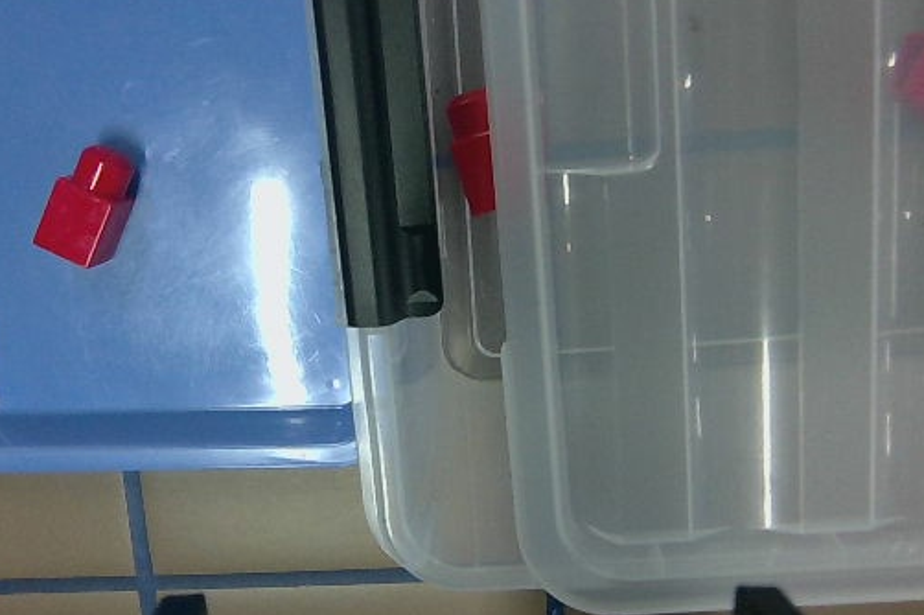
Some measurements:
Query: From this vantage point, how far off is the red block near x=89, y=205?
Result: 42.3cm.
Query: Guess the length of the red block near x=89, y=205.
Result: 5.9cm.
